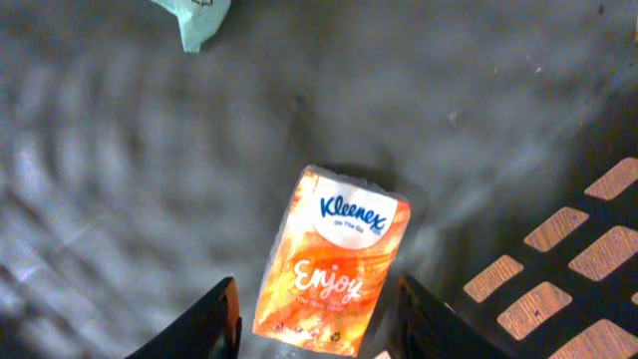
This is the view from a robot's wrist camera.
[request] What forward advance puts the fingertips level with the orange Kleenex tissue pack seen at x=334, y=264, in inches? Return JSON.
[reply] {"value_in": 1.3}
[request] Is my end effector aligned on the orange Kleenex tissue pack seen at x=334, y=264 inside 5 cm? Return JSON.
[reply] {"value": true}
